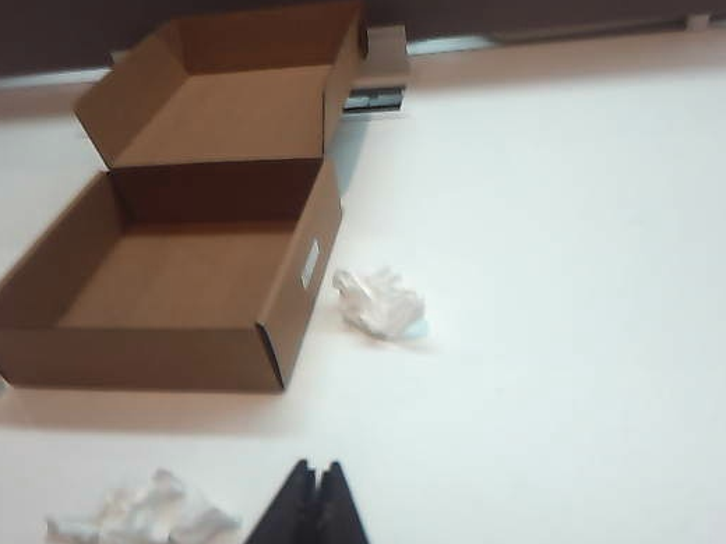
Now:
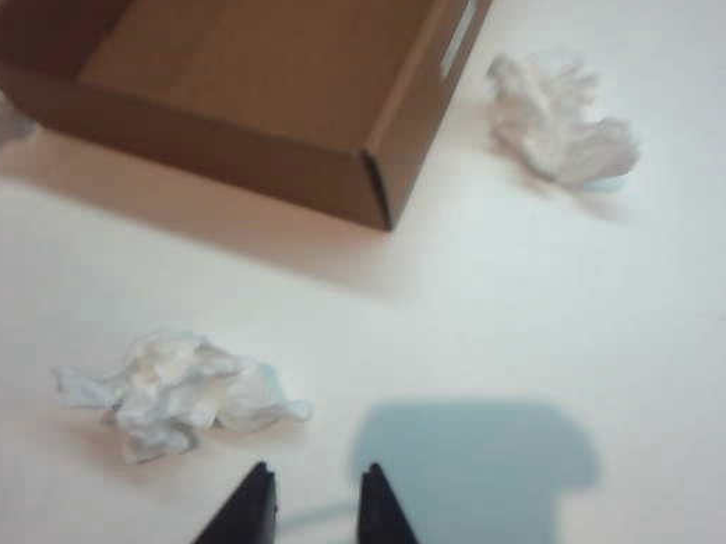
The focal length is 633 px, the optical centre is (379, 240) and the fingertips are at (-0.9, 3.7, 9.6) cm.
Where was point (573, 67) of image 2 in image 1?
[383, 270]
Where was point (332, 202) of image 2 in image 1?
[240, 379]
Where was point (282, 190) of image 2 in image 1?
[205, 379]
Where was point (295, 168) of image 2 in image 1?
[213, 352]
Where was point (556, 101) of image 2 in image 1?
[375, 289]
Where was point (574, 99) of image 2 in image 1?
[387, 288]
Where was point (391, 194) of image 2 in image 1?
[280, 360]
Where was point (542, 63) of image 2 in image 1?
[362, 269]
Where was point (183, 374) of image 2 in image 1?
[145, 496]
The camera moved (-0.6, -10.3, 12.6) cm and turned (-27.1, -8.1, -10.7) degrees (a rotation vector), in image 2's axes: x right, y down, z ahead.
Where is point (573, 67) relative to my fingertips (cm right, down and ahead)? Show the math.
In image 1: (383, 270)
Lens distortion: small
Corrected for the turn = (383, 270) rotated by (27.1, 8.1, 10.7) degrees = (503, -38)
Disparity in y = -38 - 67 = -105 px
Pixels from centre = -38 - 240 = -278 px
Depth = (focal length × move down - pixels from centre × move ahead) / disparity = (633 × (-10.3) - (-278) × 12.6) / (-105) = (-6519.9 - (-3502.8)) / (-105) = -3017.1 / (-105) = 28.7 cm
Right of the camera = (x - centre x) × depth / focal length = (573 - 379) × 28.7 / 633 = 8.8 cm
Down from the camera = (y - centre y) × depth / focal length = (67 - 240) × 28.7 / 633 = -7.8 cm
From the fingertips = (right, down, depth) - fingertips = (8.8, -7.8, 28.7) - (-0.9, 3.7, 9.6) = (9.7, -11.5, 19.1) cm
If I closed now, would that point be between the fingertips? no
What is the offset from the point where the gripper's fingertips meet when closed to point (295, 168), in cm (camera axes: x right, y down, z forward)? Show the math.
In image 1: (213, 352)
Lens distortion: small
Corrected for the turn = (213, 352) rotated by (27.1, 8.1, 10.7) degrees = (313, 23)
Disparity in y = 23 - 168 = -145 px
Pixels from centre = 23 - 240 = -217 px
Depth = (focal length × move down - pixels from centre × move ahead) / disparity = (633 × (-10.3) - (-217) × 12.6) / (-145) = (-6519.9 - (-2734.2)) / (-145) = -3785.7 / (-145) = 26.1 cm
Right of the camera = (x - centre x) × depth / focal length = (295 - 379) × 26.1 / 633 = -3.5 cm
Down from the camera = (y - centre y) × depth / focal length = (168 - 240) × 26.1 / 633 = -3.0 cm
From the fingertips = (right, down, depth) - fingertips = (-3.5, -3.0, 26.1) - (-0.9, 3.7, 9.6) = (-2.6, -6.7, 16.5) cm
If I closed now, would that point be between the fingertips? no
